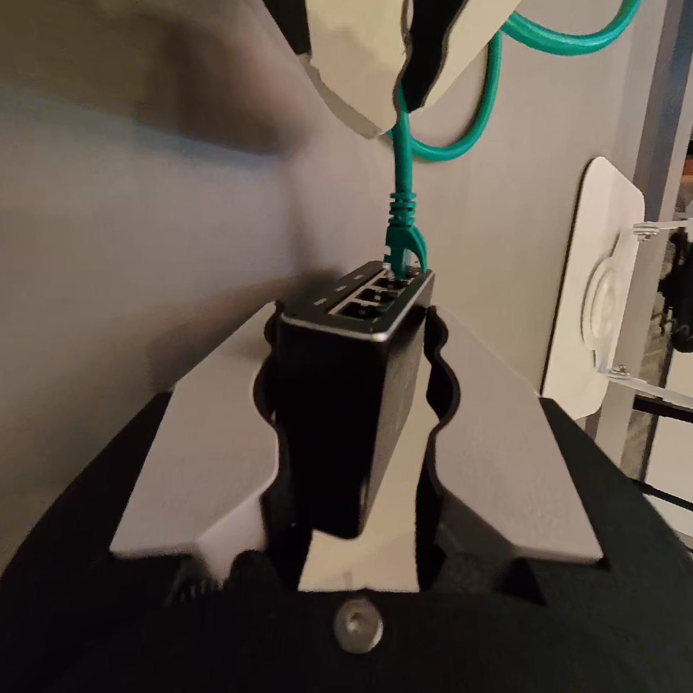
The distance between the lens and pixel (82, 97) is 10.6 cm.
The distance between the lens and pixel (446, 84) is 11.5 cm.
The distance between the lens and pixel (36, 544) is 6.3 cm.
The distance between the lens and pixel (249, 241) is 14.3 cm.
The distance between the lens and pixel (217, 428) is 8.3 cm.
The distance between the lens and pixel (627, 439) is 349.5 cm.
